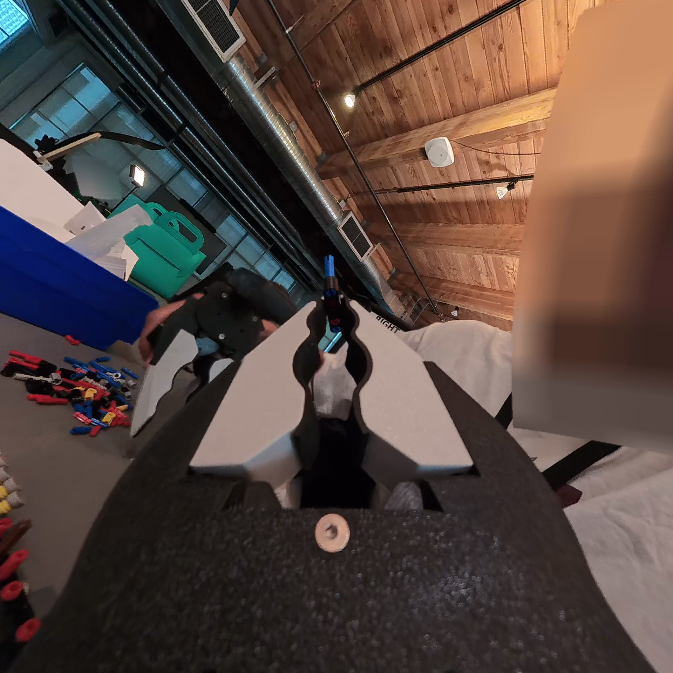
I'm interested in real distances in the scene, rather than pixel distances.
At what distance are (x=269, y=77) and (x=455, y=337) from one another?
3.862m

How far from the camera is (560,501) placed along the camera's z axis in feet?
0.839

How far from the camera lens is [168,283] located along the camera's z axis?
3.983 ft

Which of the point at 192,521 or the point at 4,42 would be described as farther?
the point at 4,42

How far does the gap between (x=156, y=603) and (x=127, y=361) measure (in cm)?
47.9

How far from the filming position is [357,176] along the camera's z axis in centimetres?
406.7

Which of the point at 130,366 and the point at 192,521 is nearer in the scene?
the point at 192,521

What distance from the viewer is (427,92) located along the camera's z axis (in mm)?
2578

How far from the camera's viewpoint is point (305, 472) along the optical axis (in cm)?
17.3

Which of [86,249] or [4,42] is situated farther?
[4,42]

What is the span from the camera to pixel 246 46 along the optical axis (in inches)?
129.04

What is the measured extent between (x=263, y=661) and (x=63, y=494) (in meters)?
0.235

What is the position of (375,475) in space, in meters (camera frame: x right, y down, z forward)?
(0.010, 0.036, 0.073)

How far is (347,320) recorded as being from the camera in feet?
0.419

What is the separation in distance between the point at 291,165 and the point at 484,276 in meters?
2.976

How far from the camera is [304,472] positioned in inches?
6.65

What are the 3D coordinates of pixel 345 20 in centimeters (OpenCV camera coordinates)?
(8.2, -279.0, 249.6)

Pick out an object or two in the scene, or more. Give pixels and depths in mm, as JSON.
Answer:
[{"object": "blue pin", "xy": [330, 267], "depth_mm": 142}, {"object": "wooden ceiling", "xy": [455, 109], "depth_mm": 2552}]
